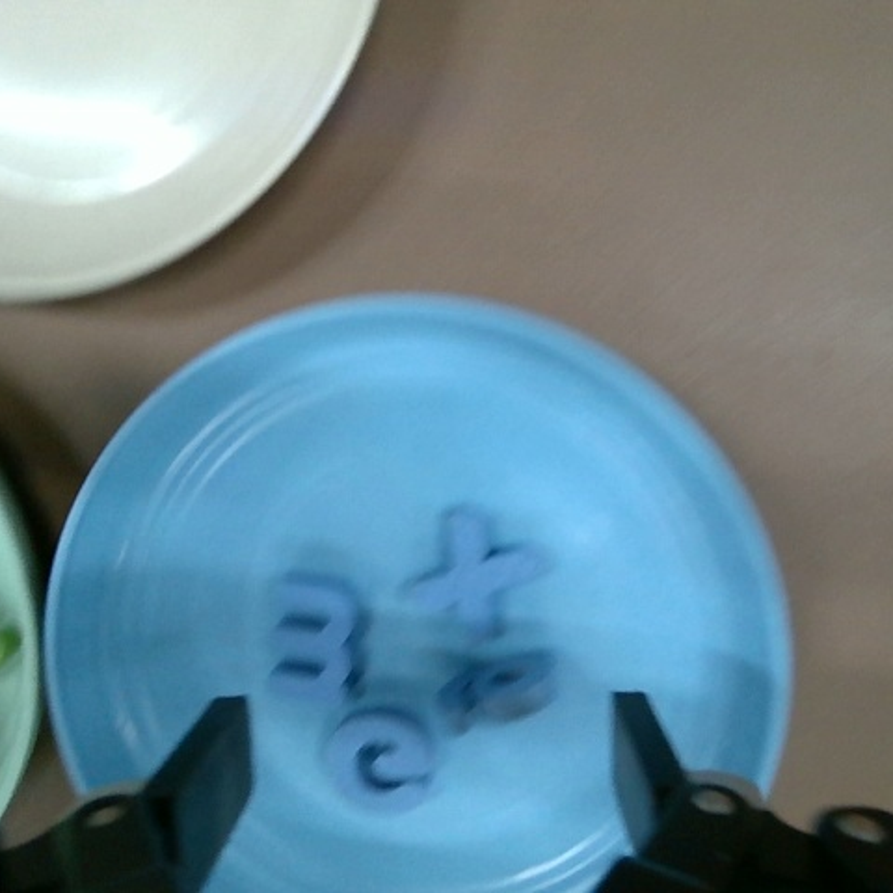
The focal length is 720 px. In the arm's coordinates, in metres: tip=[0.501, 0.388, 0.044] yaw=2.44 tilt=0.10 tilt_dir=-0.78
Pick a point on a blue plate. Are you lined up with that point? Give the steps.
Blue plate: pixel (700, 482)
Spot straight below the gripper: (455, 641)
Error right in the picture: about 0.066 m
Error up in the picture: about 0.048 m
Picture right, in the arm's axes = (cos(yaw), sin(yaw)) = (cos(2.44), sin(2.44)) = (-0.764, 0.645)
Picture up, in the arm's axes = (-sin(yaw), cos(yaw)) = (-0.645, -0.764)
Move = error right * picture right + error up * picture up = 0.066 * (-0.764, 0.645) + 0.048 * (-0.645, -0.764) = (-0.081, 0.006) m
Goal = tip + move = (0.501, 0.388) + (-0.081, 0.006) = (0.420, 0.394) m
Distance to move = sqrt((-0.081)^2 + 0.006^2) = 0.081 m
Lined up (within 0.02 m)? 0.081 >= 0.02, so no
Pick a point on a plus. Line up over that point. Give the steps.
Plus: pixel (471, 568)
Spot straight below the gripper: (455, 641)
Error right in the picture: about 0.005 m
Error up in the picture: about 0.023 m
Picture right, in the arm's axes = (cos(yaw), sin(yaw)) = (cos(2.44), sin(2.44)) = (-0.764, 0.645)
Picture up, in the arm's axes = (-sin(yaw), cos(yaw)) = (-0.645, -0.764)
Move = error right * picture right + error up * picture up = 0.005 * (-0.764, 0.645) + 0.023 * (-0.645, -0.764) = (-0.019, -0.014) m
Goal = tip + move = (0.501, 0.388) + (-0.019, -0.014) = (0.482, 0.374) m
Distance to move = sqrt((-0.019)^2 + (-0.014)^2) = 0.024 m
Already lined up (within 0.02 m)? 0.024 >= 0.02, so no
